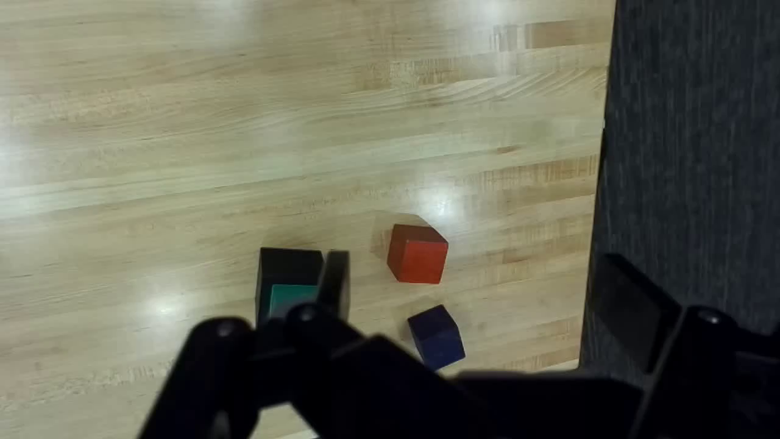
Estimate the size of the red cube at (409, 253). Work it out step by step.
Actual span ≈ 6.6 cm
Edges: (388, 252), (445, 257)
Span in pixels = √((445 - 388)² + (257 - 252)²) = 57 px
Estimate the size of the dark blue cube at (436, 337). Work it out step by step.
Actual span ≈ 6.9 cm
Edges: (425, 311), (448, 364)
Span in pixels = √((448 - 425)² + (364 - 311)²) = 58 px
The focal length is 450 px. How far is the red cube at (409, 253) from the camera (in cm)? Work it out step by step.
Distance from the camera = focal length · actual span / span in pixels = 450 · 6.6 / 57 = 52.1 cm
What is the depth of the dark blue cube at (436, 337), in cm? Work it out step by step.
Distance from the camera = focal length · actual span / span in pixels = 450 · 6.9 / 58 = 53.5 cm
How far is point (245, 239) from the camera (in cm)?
47.7
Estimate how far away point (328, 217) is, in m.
0.49
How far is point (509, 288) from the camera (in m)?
0.60
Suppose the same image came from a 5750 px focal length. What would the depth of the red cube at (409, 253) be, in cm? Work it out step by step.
Distance from the camera = focal length · actual span / span in pixels = 5750 · 6.6 / 57 = 665.8 cm
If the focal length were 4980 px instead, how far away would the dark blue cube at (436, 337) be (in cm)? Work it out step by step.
Distance from the camera = focal length · actual span / span in pixels = 4980 · 6.9 / 58 = 592.4 cm
